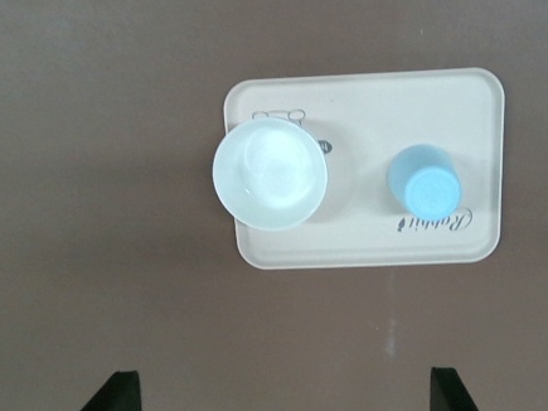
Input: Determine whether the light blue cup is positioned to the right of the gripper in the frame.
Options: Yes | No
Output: Yes
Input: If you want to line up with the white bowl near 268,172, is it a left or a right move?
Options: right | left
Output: left
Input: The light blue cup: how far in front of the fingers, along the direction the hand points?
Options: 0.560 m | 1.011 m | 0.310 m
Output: 0.310 m
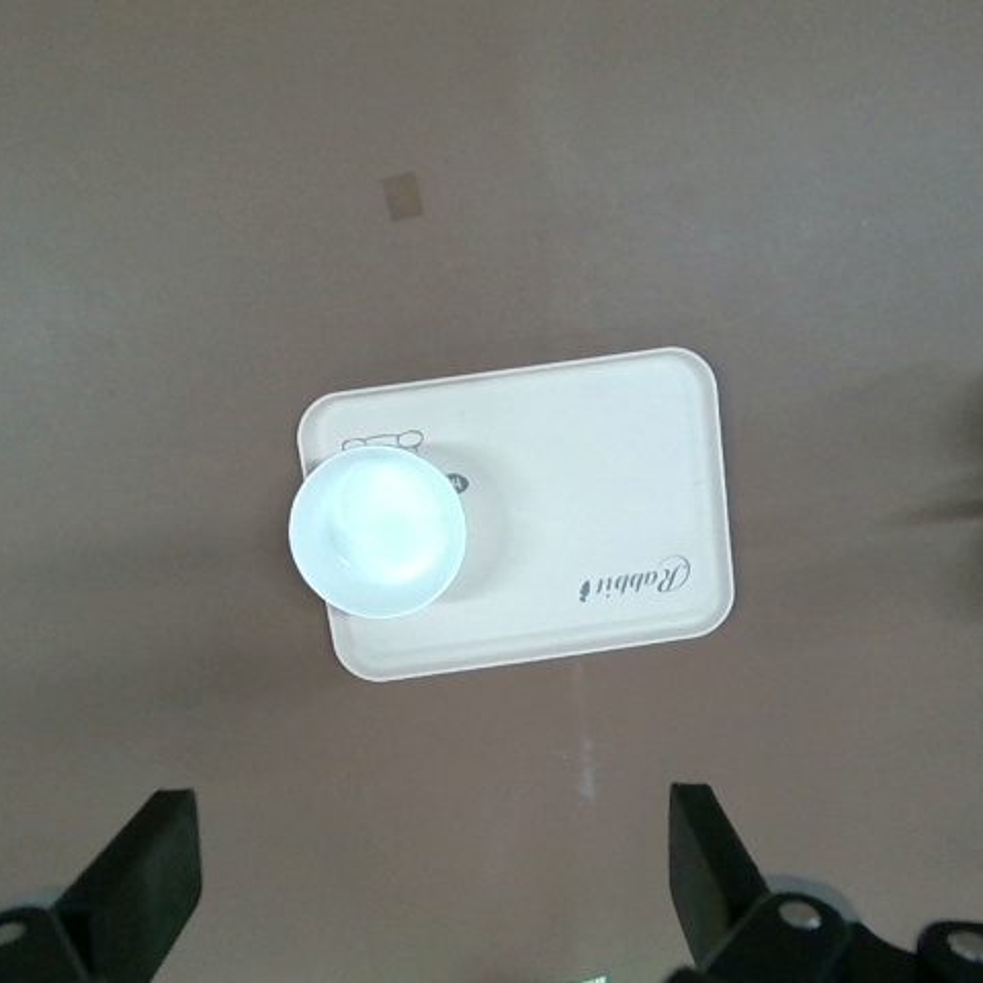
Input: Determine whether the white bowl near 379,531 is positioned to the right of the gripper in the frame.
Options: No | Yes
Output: No
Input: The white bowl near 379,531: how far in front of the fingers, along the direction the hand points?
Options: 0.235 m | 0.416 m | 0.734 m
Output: 0.416 m
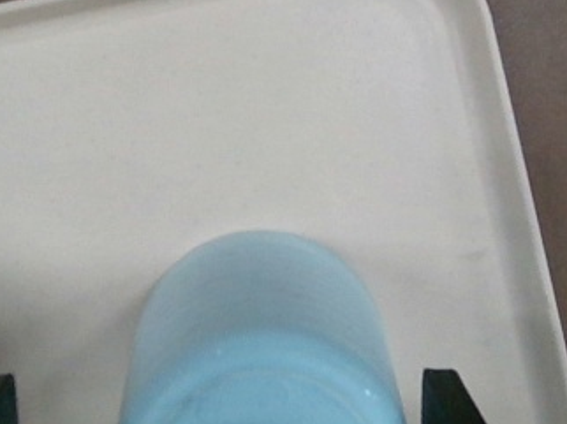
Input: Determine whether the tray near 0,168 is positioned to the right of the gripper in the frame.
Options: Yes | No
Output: No
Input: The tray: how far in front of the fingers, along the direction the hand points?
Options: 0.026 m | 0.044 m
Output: 0.044 m
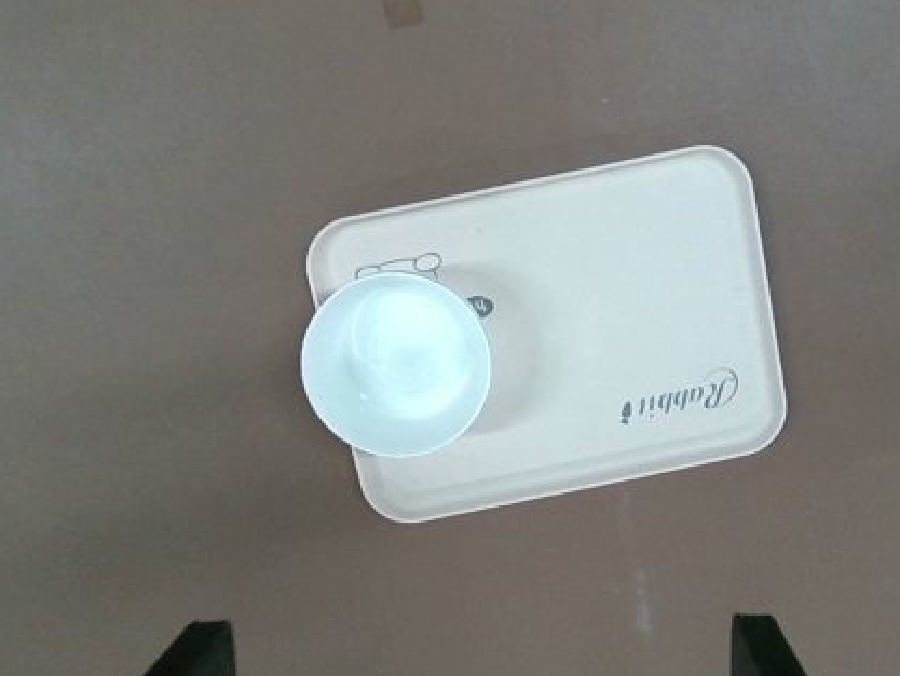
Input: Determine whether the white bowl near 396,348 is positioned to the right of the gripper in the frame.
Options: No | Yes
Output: No
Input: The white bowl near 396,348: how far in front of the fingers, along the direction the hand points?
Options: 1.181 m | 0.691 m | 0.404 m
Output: 0.404 m
